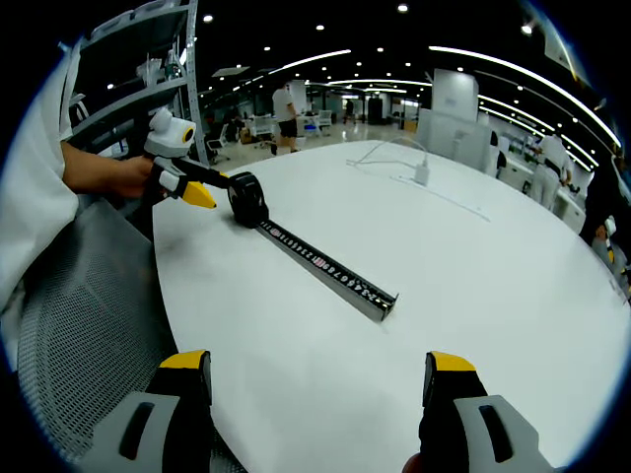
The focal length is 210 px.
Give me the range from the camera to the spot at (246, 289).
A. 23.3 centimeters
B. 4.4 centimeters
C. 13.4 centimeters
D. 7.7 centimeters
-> A.
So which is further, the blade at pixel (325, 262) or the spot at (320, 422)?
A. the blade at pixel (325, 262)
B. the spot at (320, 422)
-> A.
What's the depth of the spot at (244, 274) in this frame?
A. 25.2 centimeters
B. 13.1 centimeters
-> A.
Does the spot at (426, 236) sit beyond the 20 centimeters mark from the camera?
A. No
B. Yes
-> B.
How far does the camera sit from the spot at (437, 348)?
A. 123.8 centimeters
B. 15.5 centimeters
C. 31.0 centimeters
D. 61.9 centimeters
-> B.
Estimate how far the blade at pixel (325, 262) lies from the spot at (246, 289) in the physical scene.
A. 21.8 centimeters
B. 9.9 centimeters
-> B.
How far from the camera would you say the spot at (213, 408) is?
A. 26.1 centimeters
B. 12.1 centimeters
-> B.
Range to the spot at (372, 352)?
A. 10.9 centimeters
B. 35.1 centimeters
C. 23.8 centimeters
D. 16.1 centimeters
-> D.
